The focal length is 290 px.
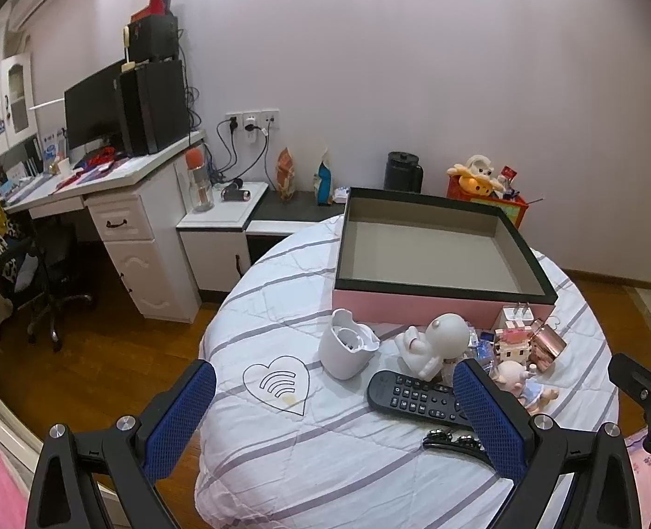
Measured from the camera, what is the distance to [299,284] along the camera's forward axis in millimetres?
363

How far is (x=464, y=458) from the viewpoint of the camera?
188 mm

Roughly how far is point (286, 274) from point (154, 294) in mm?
989

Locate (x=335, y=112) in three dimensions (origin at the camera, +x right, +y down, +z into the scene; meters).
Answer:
(0.039, -0.638, 1.080)

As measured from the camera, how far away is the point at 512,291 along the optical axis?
1.150 ft

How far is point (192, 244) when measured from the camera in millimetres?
1079

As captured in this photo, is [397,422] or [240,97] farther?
[240,97]

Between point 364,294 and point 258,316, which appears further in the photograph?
point 258,316

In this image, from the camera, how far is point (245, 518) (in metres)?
0.166

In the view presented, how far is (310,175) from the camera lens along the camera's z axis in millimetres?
1261

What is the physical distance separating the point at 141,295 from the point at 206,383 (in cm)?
126.0

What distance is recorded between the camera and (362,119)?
108.9 centimetres

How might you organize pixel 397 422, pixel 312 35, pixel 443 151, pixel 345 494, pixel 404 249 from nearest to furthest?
pixel 345 494
pixel 397 422
pixel 404 249
pixel 312 35
pixel 443 151

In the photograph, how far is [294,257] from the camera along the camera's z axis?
0.407m

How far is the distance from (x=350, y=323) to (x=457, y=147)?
115.5cm

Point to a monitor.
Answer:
[93,106]

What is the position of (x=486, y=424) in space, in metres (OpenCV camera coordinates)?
(0.053, 0.051, 0.072)

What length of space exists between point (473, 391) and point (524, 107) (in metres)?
1.410
